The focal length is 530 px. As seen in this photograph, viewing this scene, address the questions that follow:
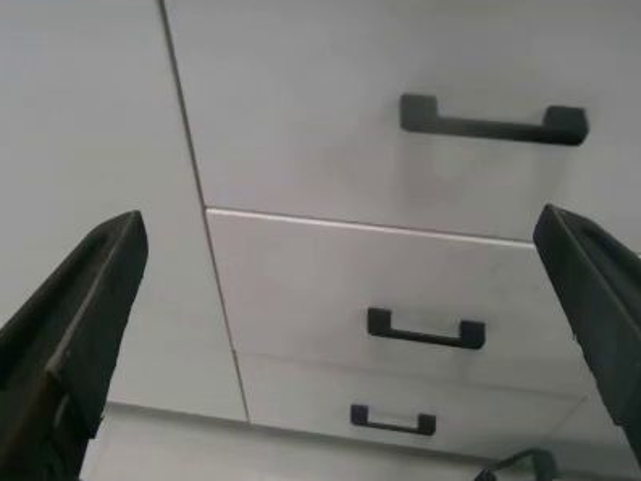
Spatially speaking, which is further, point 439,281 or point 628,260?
point 439,281

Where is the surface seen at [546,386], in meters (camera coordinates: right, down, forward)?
(0.229, 0.148, 0.532)

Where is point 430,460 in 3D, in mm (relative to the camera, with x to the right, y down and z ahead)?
(163, 328, 775)

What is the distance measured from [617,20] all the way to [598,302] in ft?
0.660

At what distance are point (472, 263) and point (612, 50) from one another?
180 millimetres

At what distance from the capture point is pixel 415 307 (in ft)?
1.486

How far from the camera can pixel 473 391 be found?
0.560 metres

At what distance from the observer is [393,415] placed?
0.641 meters

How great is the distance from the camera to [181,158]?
34.4cm

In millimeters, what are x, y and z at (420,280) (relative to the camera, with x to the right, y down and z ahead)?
(80, 32, 421)

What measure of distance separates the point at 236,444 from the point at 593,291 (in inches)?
29.81

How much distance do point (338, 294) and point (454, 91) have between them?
214 millimetres

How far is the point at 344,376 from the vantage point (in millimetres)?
574

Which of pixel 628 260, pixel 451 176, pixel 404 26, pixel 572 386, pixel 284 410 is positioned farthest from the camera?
pixel 284 410

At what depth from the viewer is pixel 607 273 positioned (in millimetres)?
105

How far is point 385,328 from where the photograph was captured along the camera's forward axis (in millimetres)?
465

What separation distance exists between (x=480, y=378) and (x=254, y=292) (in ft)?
0.829

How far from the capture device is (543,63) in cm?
26.9

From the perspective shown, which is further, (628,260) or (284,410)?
(284,410)

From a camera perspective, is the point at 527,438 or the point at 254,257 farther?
the point at 527,438

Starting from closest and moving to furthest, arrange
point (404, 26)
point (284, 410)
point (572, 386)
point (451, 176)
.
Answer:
point (404, 26) → point (451, 176) → point (572, 386) → point (284, 410)

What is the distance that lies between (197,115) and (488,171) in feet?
0.594

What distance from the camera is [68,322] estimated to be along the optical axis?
0.091 metres
